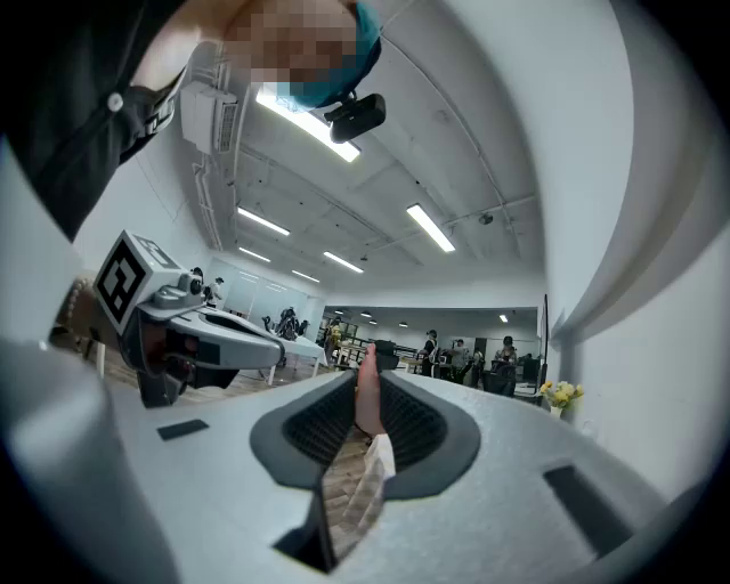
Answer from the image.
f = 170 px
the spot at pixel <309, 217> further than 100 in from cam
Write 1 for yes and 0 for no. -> 1
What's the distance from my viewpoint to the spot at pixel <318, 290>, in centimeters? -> 631.9 cm
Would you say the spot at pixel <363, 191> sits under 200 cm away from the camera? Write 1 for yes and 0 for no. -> 0
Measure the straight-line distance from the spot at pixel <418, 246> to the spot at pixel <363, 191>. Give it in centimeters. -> 183.0 cm
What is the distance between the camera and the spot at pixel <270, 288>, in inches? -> 229.1 in
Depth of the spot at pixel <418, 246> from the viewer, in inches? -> 152.2 in
